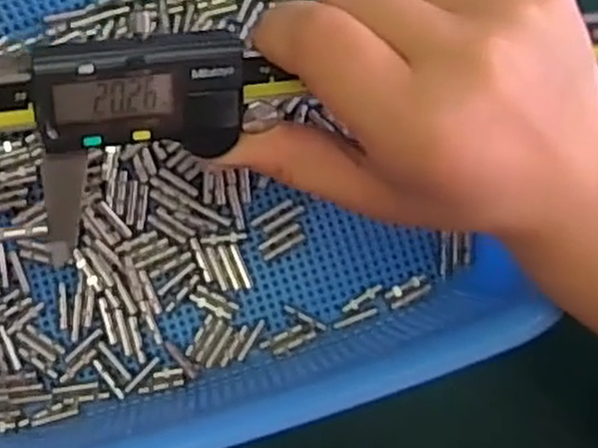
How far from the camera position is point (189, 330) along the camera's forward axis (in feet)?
1.116

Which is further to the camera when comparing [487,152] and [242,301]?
[242,301]

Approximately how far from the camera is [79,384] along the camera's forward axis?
1.094 ft

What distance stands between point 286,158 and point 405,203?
38 millimetres

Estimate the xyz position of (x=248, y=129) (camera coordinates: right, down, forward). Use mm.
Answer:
(-16, -29, 241)

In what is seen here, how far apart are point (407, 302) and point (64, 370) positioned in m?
0.148

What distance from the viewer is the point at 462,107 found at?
209 millimetres

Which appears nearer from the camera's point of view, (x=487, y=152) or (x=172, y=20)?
(x=487, y=152)

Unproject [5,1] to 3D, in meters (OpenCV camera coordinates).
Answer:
(-0.126, -0.096, 0.329)

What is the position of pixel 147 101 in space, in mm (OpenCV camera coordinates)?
(-43, -35, 222)

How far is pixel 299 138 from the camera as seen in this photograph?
24.3 cm

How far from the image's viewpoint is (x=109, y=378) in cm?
33.5

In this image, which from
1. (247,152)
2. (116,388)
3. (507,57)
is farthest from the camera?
(116,388)

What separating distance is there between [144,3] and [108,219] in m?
0.101

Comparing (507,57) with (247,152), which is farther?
(247,152)

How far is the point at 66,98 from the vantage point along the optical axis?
0.215m

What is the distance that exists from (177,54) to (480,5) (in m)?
0.082

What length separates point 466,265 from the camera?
0.353 meters

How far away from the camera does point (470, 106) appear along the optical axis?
21.0 cm

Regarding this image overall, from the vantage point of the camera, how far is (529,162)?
23.3 centimetres

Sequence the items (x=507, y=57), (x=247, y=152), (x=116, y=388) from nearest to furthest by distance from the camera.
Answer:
(x=507, y=57) → (x=247, y=152) → (x=116, y=388)

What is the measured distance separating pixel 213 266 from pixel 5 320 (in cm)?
9.2
